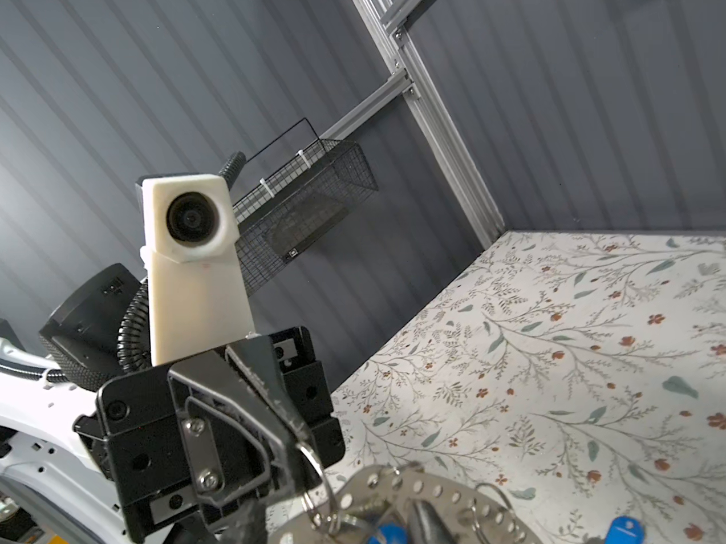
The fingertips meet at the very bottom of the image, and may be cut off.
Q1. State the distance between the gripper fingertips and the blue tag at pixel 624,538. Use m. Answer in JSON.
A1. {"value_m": 0.341}

